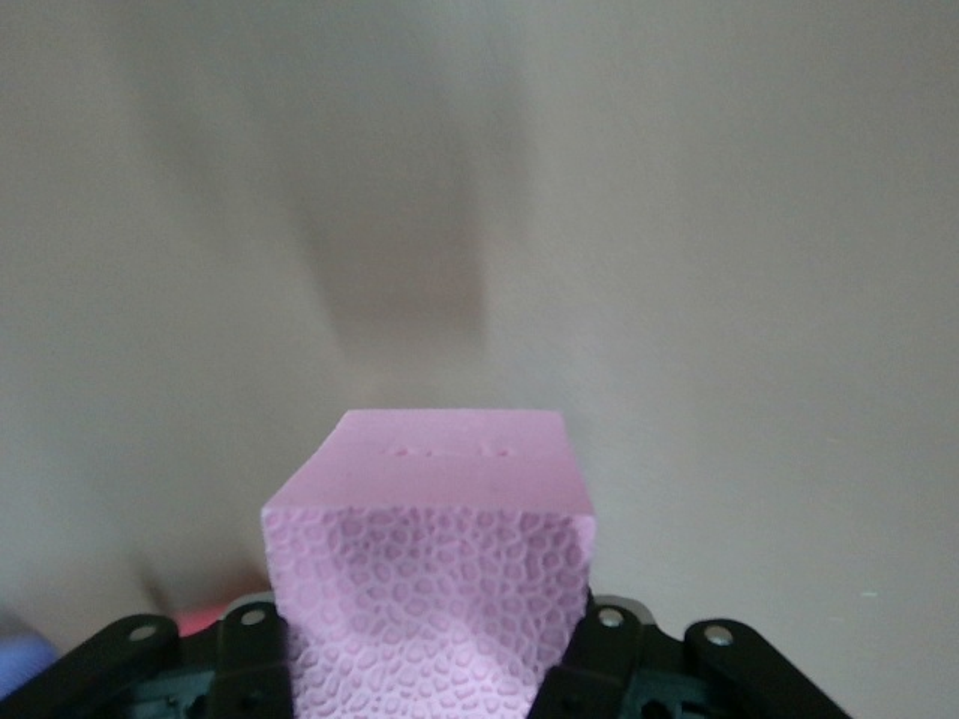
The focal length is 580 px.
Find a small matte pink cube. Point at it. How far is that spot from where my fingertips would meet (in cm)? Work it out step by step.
Where the fingertips would meet: at (447, 585), depth ≈ 16.4 cm
Small matte pink cube: at (430, 538), depth ≈ 10.5 cm
Ahead = object depth - fingertip depth = 10.5 - 16.4 = -5.9 cm
Right of the fingertips ≈ 0.1 cm
Down from the fingertips ≈ -3.1 cm
Distance = sqrt(ahead^2 + right^2 + down^2) = sqrt((-5.9)^2 + 0.1^2 + (-3.1)^2) = 6.7 cm
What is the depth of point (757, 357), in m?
0.259
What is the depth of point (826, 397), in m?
0.267
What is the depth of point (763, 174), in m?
0.232
